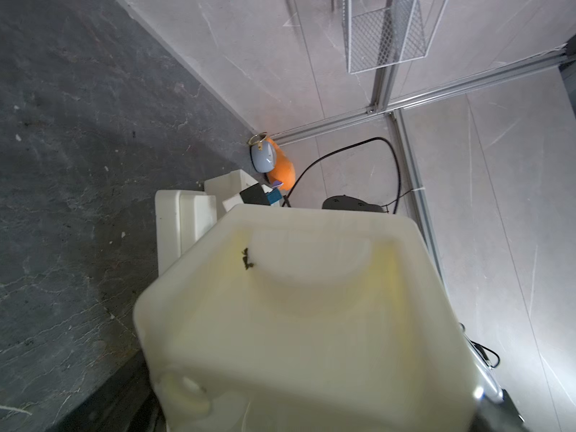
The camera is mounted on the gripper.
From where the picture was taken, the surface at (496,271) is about 736 mm away.
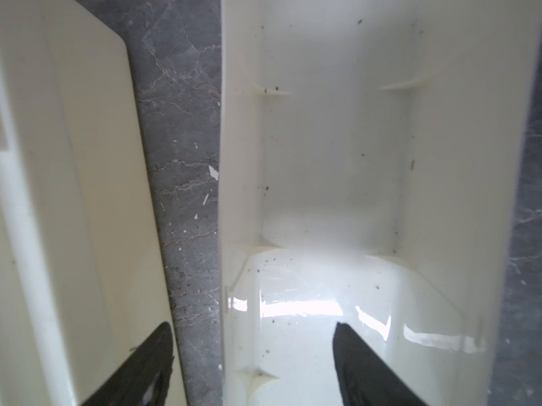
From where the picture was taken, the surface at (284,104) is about 132 mm away.
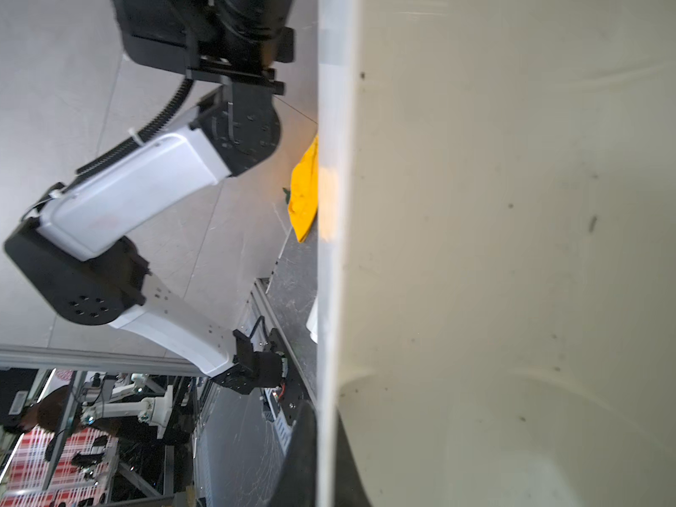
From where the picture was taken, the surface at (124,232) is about 279 mm away.
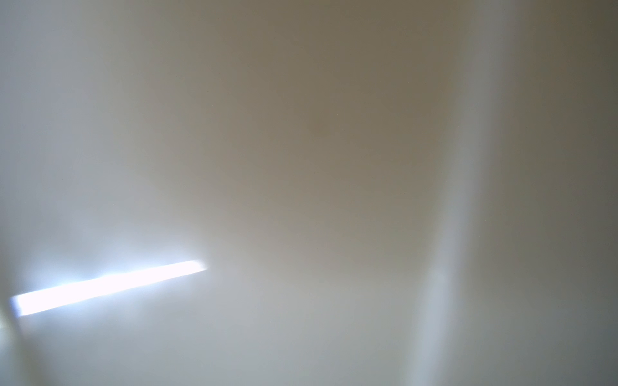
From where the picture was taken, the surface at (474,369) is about 84 mm away.
